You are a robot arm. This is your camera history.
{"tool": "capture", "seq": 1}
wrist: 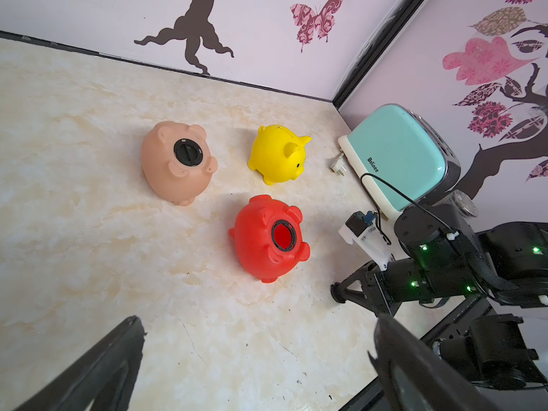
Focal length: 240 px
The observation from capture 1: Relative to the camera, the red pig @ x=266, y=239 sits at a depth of 33.3 cm.
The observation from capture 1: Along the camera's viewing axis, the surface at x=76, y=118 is 38.3 cm out.
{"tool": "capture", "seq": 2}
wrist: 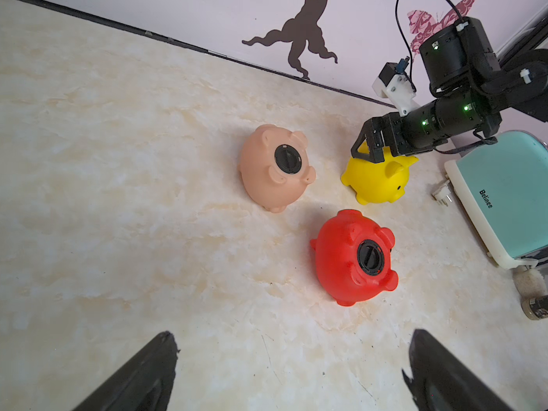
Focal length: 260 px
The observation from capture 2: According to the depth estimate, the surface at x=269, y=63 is 65.4 cm from the camera.
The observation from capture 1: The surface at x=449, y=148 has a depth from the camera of 68.2 cm.
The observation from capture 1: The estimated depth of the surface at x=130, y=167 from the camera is 38.6 cm.
